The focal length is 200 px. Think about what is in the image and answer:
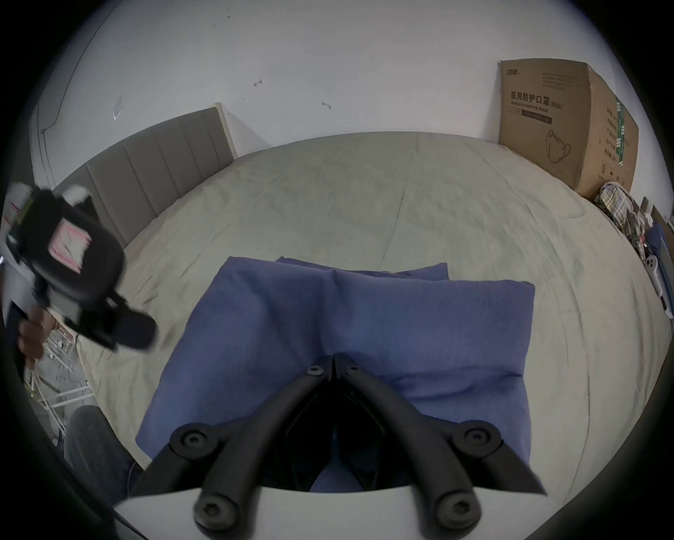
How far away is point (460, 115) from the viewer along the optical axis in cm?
67.8

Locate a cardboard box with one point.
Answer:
(562, 127)

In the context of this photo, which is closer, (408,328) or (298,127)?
(408,328)

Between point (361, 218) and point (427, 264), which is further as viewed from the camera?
point (361, 218)

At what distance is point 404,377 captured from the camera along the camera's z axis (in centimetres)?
10.0

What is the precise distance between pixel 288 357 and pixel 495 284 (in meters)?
0.145

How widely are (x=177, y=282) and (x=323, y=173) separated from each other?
345mm

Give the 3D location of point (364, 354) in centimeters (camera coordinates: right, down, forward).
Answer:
(1.6, 4.9, 10.8)

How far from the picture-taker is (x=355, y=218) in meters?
0.249

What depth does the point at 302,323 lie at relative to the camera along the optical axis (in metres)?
0.122

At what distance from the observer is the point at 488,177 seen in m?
0.316

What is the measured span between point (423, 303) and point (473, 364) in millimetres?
50

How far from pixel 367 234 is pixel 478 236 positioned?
13.3 cm

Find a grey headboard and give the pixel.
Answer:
(156,165)

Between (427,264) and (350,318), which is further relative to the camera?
(427,264)

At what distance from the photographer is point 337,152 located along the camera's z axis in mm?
542

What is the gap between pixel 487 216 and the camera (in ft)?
0.718

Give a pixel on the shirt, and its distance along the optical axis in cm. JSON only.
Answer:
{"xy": [365, 313], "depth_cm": 11.5}

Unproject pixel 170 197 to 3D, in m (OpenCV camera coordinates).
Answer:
(-0.678, -0.297, 0.592)

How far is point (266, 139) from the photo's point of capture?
92.7 centimetres
